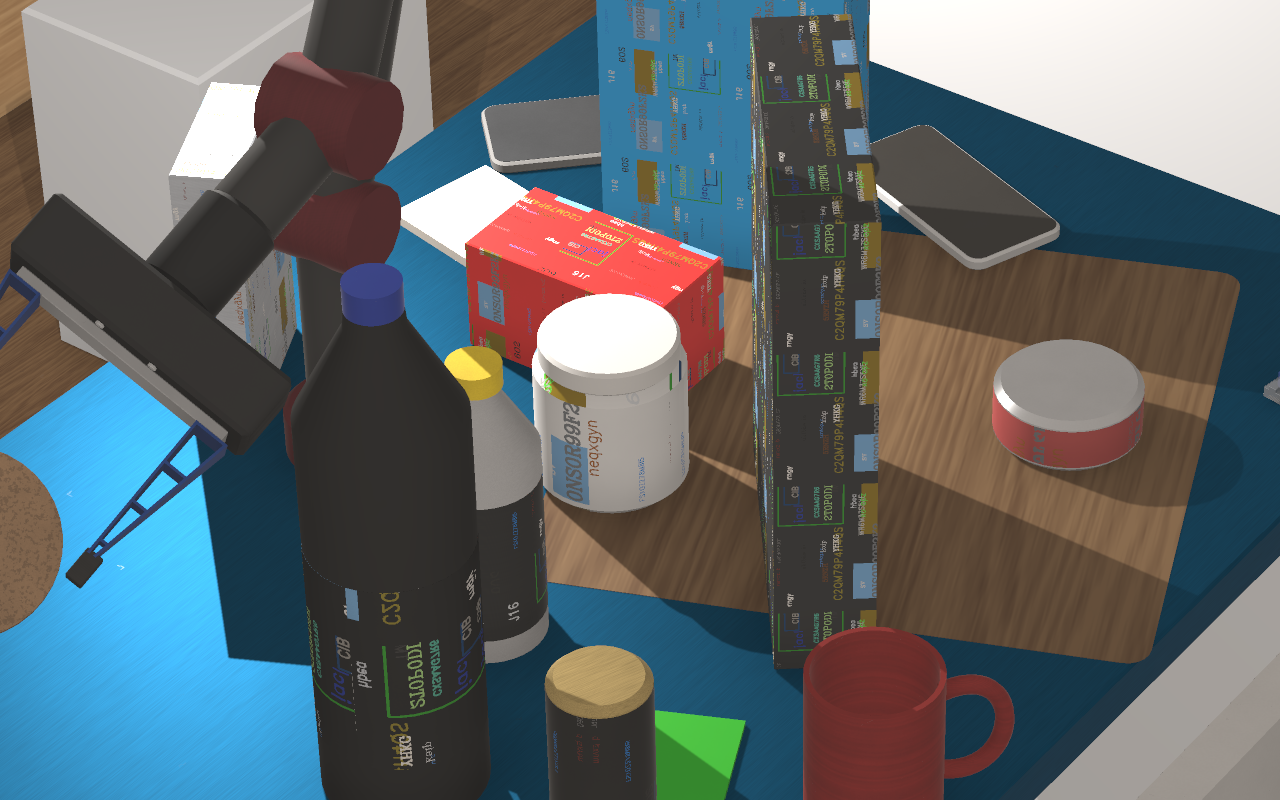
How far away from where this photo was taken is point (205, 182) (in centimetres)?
247.1

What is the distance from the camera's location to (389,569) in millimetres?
2189

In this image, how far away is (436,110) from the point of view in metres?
4.463

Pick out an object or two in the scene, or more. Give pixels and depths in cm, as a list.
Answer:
- bottle [391, 557]: 218.5 cm
- can [1068, 405]: 250.7 cm

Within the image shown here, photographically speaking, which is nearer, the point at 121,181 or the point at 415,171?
the point at 415,171

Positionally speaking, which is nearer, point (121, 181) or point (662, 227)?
point (662, 227)

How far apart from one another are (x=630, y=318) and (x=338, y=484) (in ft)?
1.161

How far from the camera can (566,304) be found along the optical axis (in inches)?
98.00

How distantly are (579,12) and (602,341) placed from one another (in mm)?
2175

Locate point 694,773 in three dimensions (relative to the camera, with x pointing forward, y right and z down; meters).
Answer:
(2.316, 0.028, 0.192)

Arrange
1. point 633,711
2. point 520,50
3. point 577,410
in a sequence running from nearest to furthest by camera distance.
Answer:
point 633,711
point 577,410
point 520,50

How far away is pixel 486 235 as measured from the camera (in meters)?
2.587

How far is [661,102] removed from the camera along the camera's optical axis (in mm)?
2625

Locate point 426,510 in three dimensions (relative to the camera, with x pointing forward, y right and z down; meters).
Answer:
(2.175, -0.103, 0.053)

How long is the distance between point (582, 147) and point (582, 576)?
411 mm

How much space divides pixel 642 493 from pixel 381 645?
303 millimetres

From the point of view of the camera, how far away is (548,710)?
7.147 feet

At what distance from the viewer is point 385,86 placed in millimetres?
2306
